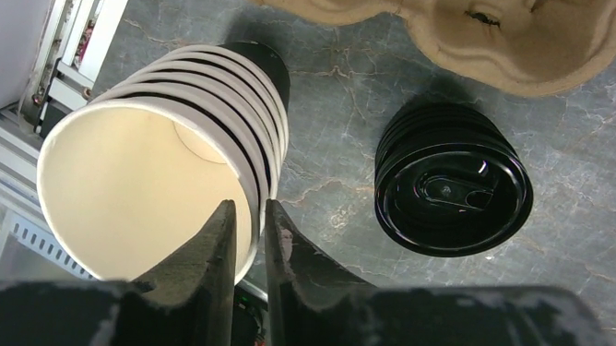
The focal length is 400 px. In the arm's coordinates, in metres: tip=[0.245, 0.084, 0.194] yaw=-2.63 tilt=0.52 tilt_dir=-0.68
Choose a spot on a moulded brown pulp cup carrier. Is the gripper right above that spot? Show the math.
Moulded brown pulp cup carrier: at (517, 5)
Spot straight below the gripper: (261, 181)
Error right in the image: about 0.129 m
Error up in the image: about 0.068 m
Image right, in the arm's axes = (cos(yaw), sin(yaw)) = (cos(-2.63), sin(-2.63)) = (-0.872, -0.490)
Image up, in the arm's axes = (-sin(yaw), cos(yaw)) = (0.490, -0.872)
Move = error right * image right + error up * image up = 0.129 * (-0.872, -0.490) + 0.068 * (0.490, -0.872) = (-0.079, -0.123) m
New position = tip + move = (0.245, 0.084) + (-0.079, -0.123) = (0.166, -0.039) m
Length of the move = sqrt((-0.079)^2 + (-0.123)^2) = 0.146 m
Lined up (within 0.02 m)? 0.146 >= 0.02, so no
